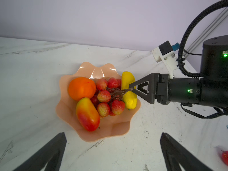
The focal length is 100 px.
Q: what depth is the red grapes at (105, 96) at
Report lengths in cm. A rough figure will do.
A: The camera is 28 centimetres from the red grapes at (105, 96).
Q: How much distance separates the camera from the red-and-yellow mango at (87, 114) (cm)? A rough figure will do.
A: The depth is 23 centimetres.
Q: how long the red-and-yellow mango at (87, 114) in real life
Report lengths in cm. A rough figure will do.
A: My estimate is 8 centimetres.
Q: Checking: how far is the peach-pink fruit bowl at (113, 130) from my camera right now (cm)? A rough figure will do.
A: Roughly 26 centimetres.
